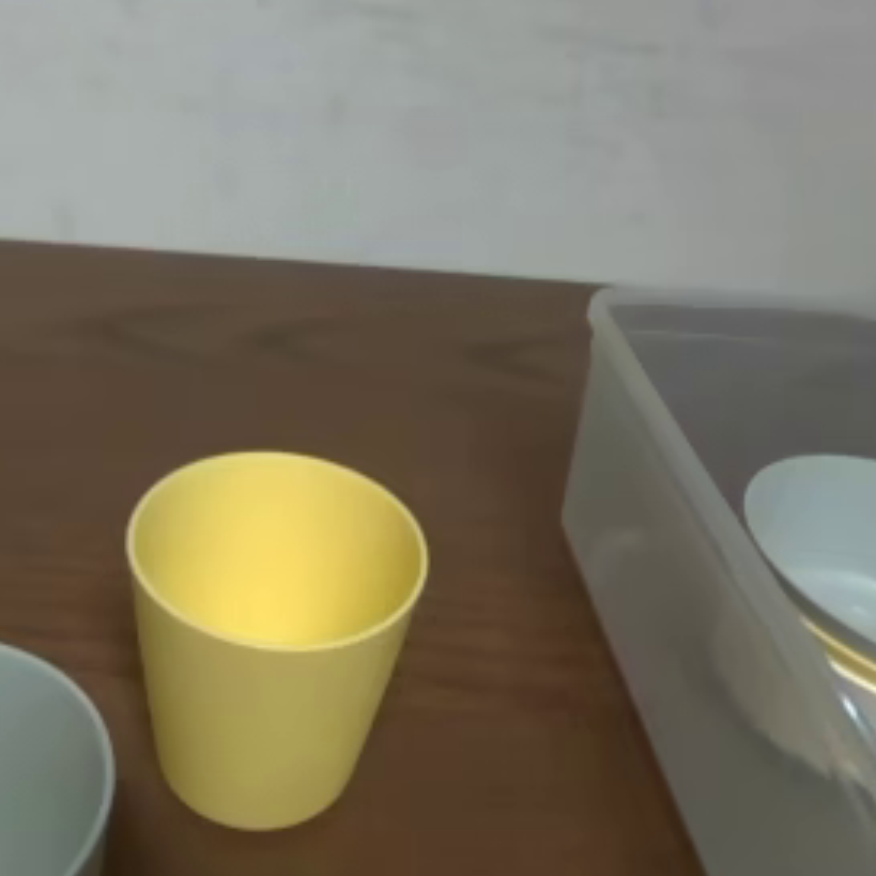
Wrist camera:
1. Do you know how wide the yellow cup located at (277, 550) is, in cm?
Around 6.3 cm, I'd say.
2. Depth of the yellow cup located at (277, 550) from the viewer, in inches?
11.9 in from the camera.
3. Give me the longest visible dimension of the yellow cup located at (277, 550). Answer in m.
My estimate is 0.103 m.
